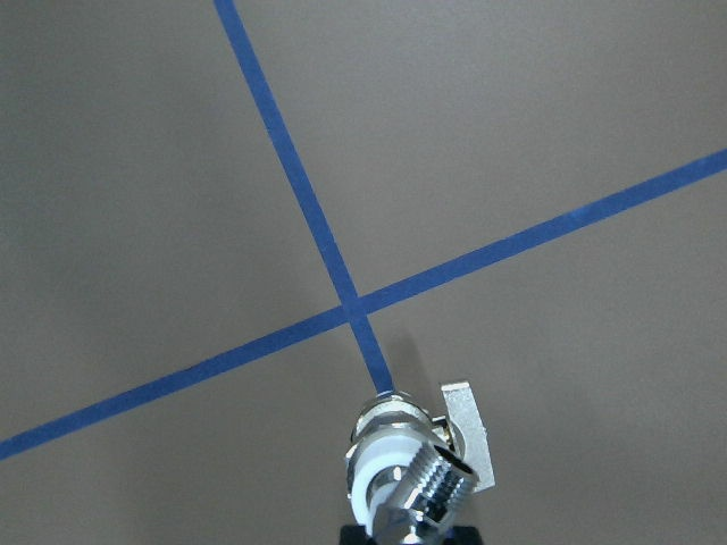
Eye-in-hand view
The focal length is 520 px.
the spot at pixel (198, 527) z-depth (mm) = 285
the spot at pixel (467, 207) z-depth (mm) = 273
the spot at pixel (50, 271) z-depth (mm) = 292
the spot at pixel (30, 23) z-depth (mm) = 293
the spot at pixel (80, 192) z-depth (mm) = 290
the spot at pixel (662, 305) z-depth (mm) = 266
